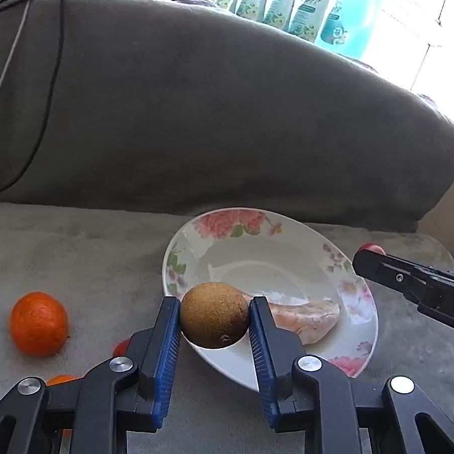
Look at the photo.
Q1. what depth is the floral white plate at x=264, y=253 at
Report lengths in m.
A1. 0.281 m.

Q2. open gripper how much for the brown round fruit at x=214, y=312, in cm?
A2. 2.5 cm.

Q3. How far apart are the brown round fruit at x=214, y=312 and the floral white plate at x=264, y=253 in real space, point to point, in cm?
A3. 18.3 cm.

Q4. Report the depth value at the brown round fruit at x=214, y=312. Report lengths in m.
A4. 0.104 m.

